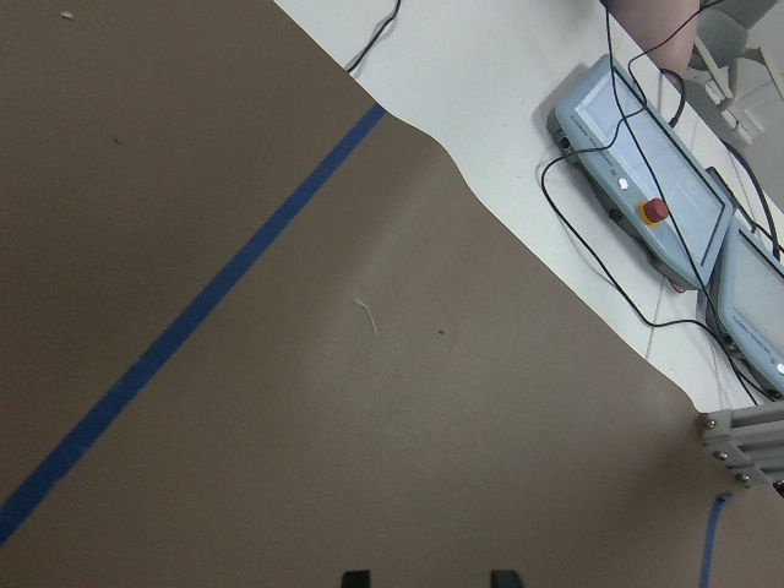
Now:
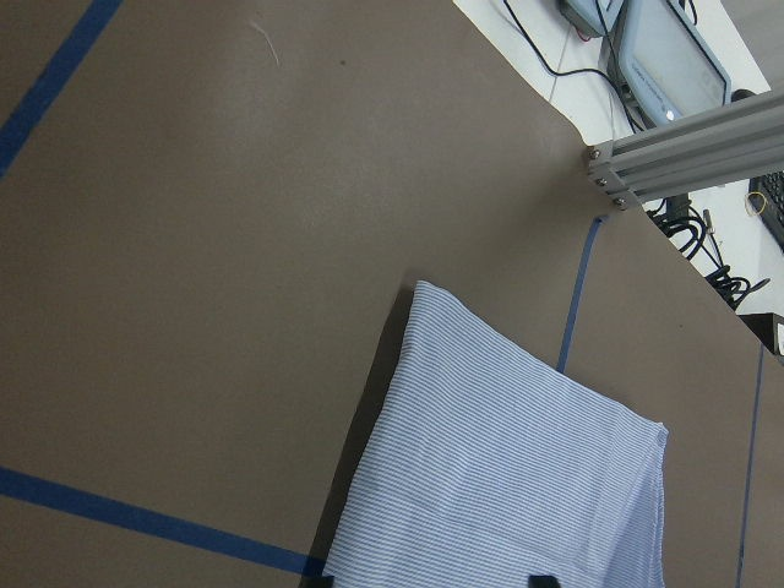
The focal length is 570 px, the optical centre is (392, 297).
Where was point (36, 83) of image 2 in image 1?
[141, 361]
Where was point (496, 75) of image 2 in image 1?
[596, 340]
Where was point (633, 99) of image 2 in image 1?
[738, 351]
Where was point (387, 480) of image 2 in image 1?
out of view
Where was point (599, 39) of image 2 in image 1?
[694, 292]
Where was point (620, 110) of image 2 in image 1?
[724, 361]
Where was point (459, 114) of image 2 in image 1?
[559, 381]
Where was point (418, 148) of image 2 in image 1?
[515, 419]
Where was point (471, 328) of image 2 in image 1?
out of view
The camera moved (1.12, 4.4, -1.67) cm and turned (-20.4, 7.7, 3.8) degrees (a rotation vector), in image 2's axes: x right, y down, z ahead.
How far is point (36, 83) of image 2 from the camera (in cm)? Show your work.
Match in image 1: (141, 361)
Lens distortion: small
With the camera's turn undone = (141, 361) rotated by (20.4, -7.7, -3.8) degrees = (35, 173)
Shift in y = 173 - 83 = 90 px
Pixels from centre = 173 - 297 = -124 px
Depth = (focal length · move down - pixels from centre · move ahead) / shift = (570 · 4.4 - (-124) · (-1.67)) / 90 = (2508 - 207.08) / 90 = 2300.92 / 90 = 25.6 cm
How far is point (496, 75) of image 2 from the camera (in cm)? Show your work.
Match in image 1: (596, 340)
Lens distortion: small
With the camera's turn undone = (596, 340) rotated by (20.4, -7.7, -3.8) degrees = (514, 123)
Shift in y = 123 - 75 = 48 px
Pixels from centre = 123 - 297 = -174 px
Depth = (focal length · move down - pixels from centre · move ahead) / shift = (570 · 4.4 - (-174) · (-1.67)) / 48 = (2508 - 290.58) / 48 = 2217.42 / 48 = 46.2 cm
